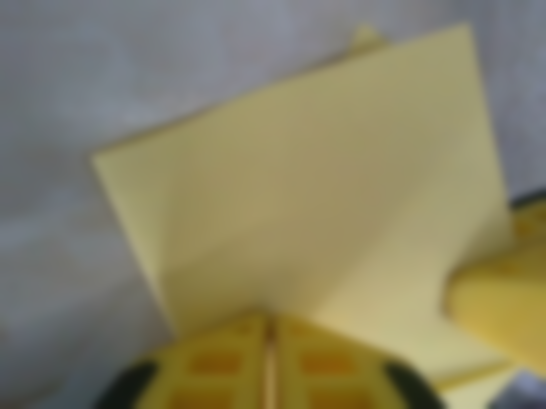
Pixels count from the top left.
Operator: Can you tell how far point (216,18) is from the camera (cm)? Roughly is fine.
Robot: ~6 cm
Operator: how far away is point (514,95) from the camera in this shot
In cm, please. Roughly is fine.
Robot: ~21 cm
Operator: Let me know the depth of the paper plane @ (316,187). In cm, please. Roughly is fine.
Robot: ~8 cm
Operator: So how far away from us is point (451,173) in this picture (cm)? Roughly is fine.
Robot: ~9 cm
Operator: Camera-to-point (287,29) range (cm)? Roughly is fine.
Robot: ~8 cm
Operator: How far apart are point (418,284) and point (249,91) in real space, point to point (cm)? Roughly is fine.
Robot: ~7 cm
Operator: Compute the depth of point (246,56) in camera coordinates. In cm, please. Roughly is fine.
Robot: ~7 cm
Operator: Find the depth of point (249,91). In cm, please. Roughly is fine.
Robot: ~7 cm
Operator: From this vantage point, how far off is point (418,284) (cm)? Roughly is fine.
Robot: ~9 cm
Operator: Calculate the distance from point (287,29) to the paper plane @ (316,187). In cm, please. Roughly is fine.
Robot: ~4 cm
